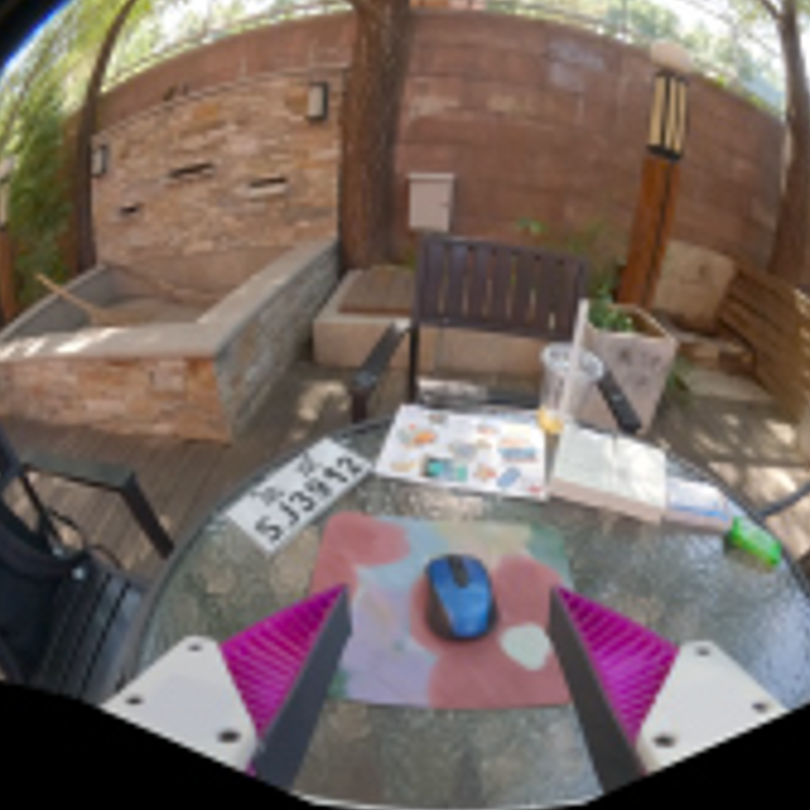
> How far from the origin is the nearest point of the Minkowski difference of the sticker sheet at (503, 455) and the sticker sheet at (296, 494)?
1.5 cm
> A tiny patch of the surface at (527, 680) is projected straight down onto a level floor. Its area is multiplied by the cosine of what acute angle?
0°
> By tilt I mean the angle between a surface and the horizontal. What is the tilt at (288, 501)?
1°
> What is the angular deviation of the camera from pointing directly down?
56°
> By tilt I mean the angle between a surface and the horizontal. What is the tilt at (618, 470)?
2°
